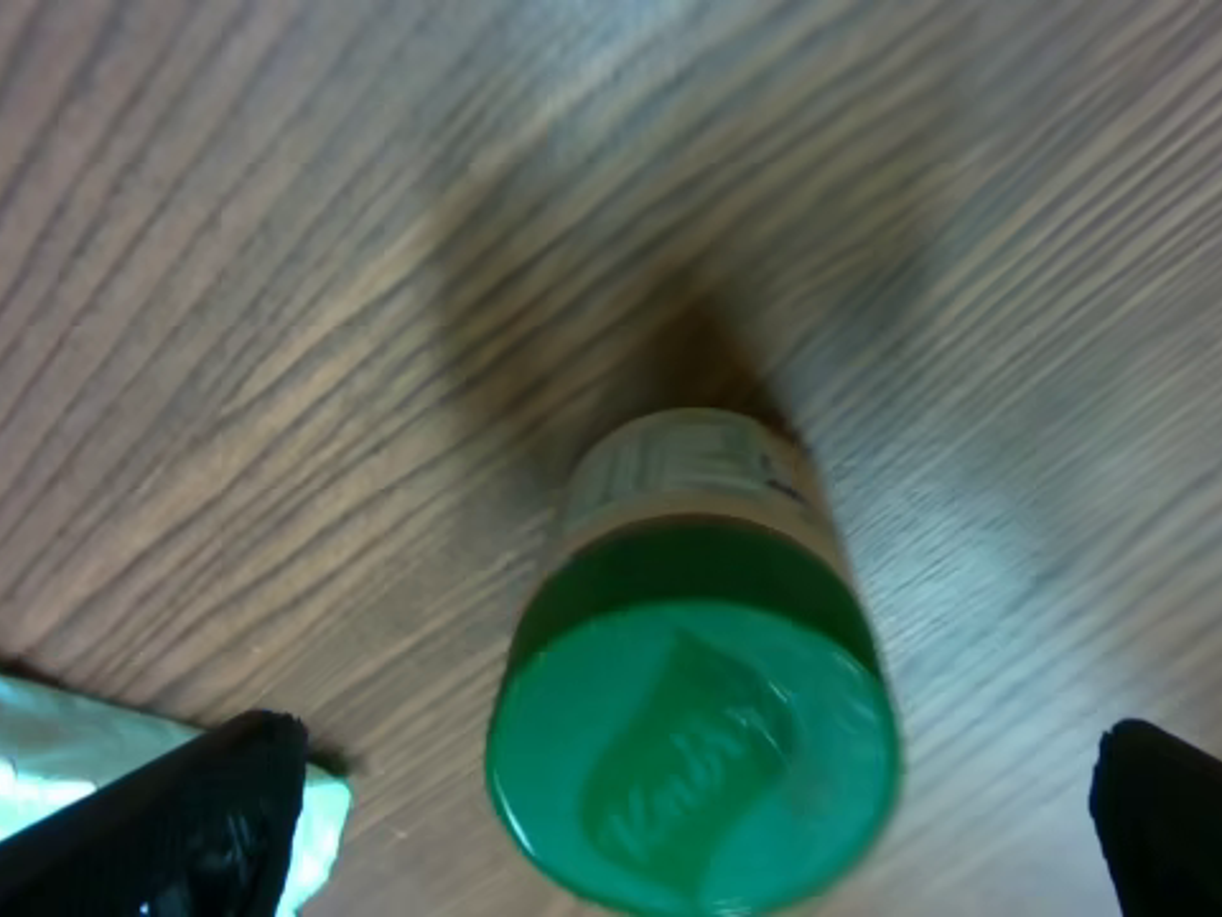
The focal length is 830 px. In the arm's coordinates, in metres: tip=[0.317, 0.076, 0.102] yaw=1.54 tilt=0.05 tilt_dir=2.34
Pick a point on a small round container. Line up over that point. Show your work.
Small round container: pixel (691, 760)
Where the gripper would land: (697, 638)
Error right in the picture ≈ 0.000 m
Error up in the picture ≈ -0.021 m
Picture right, in the arm's axes = (cos(yaw), sin(yaw)) = (cos(1.54), sin(1.54)) = (0.031, 1.000)
Picture up, in the arm's axes = (-sin(yaw), cos(yaw)) = (-1.000, 0.031)
Move = error right · picture right + error up · picture up = 0.000 · (0.031, 1.000) + (-0.021) · (-1.000, 0.031) = (0.021, -0.001) m
New position = tip + move = (0.317, 0.076) + (0.021, -0.001) = (0.338, 0.075) m
Distance to move = √(0.021² + (-0.001)²) = 0.021 m
Lined up already (within 0.02 m)? 0.021 ≥ 0.02, so no
